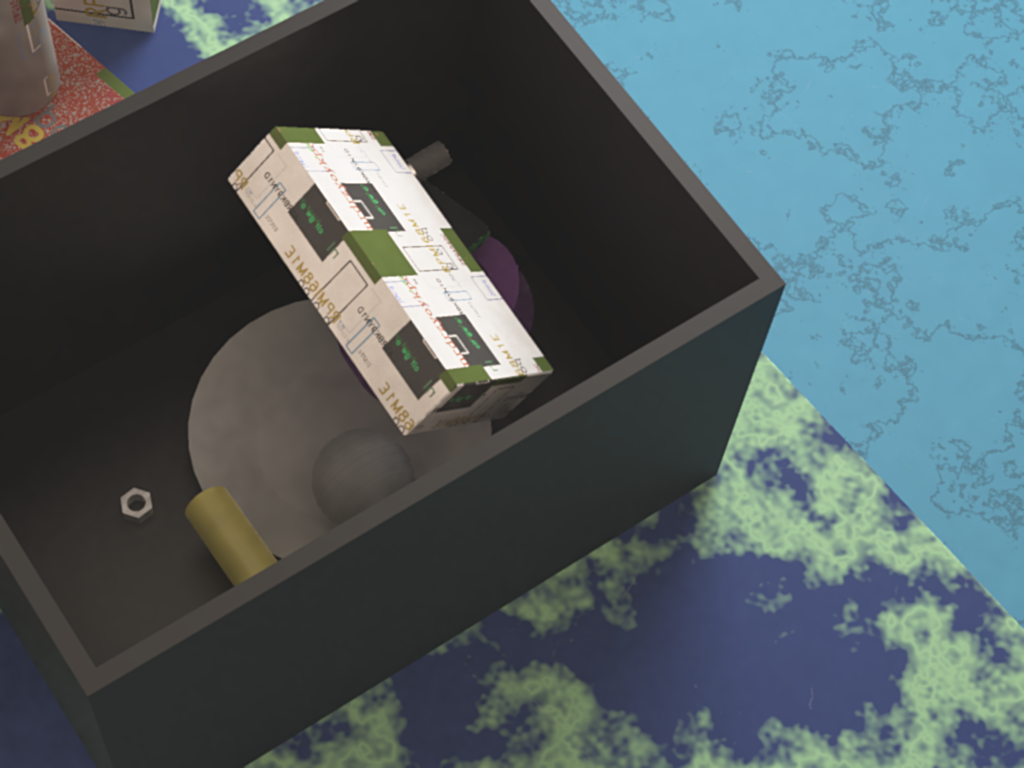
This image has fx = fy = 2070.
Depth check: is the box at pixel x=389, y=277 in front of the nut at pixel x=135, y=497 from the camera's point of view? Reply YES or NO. YES
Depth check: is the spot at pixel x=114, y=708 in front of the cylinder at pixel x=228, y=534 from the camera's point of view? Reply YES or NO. YES
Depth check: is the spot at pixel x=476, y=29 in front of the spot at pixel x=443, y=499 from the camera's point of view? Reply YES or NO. NO
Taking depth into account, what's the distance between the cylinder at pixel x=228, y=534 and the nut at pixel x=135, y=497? ~8.4 centimeters
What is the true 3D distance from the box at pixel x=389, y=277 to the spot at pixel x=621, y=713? ~29.0 centimeters
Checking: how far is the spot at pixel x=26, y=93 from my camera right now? ~125.0 centimeters
